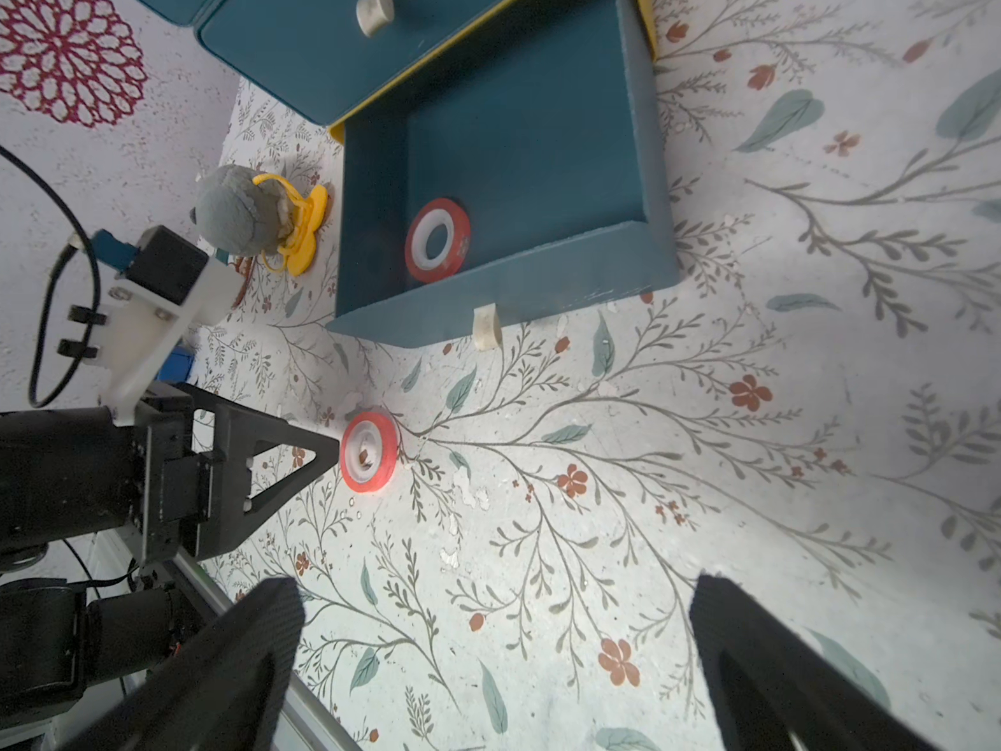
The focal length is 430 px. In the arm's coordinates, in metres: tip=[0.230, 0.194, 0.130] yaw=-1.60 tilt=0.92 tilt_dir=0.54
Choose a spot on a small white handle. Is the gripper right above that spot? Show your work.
Small white handle: pixel (379, 16)
Where the gripper would land: (654, 548)
Error right in the image ~ -0.059 m
Error up in the image ~ 0.200 m
Image right, in the arm's axes = (cos(yaw), sin(yaw)) = (cos(-1.60), sin(-1.60)) = (-0.029, -1.000)
Image up, in the arm's axes = (-sin(yaw), cos(yaw)) = (1.000, -0.029)
Move = error right * image right + error up * image up = -0.059 * (-0.029, -1.000) + 0.200 * (1.000, -0.029) = (0.202, 0.053) m
New position = tip + move = (0.230, 0.194) + (0.202, 0.053) = (0.432, 0.247) m
Length of the move = sqrt(0.202**2 + 0.053**2) = 0.209 m
Lined up (within 0.02 m)? 0.209 >= 0.02, so no
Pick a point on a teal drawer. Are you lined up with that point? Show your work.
Teal drawer: pixel (286, 35)
Where the gripper would land: (654, 548)
Error right in the image ~ -0.115 m
Error up in the image ~ 0.220 m
Image right, in the arm's axes = (cos(yaw), sin(yaw)) = (cos(-1.60), sin(-1.60)) = (-0.029, -1.000)
Image up, in the arm's axes = (-sin(yaw), cos(yaw)) = (1.000, -0.029)
Move = error right * image right + error up * image up = -0.115 * (-0.029, -1.000) + 0.220 * (1.000, -0.029) = (0.223, 0.109) m
New position = tip + move = (0.230, 0.194) + (0.223, 0.109) = (0.453, 0.303) m
Length of the move = sqrt(0.223**2 + 0.109**2) = 0.248 m
Lined up (within 0.02 m)? 0.248 >= 0.02, so no
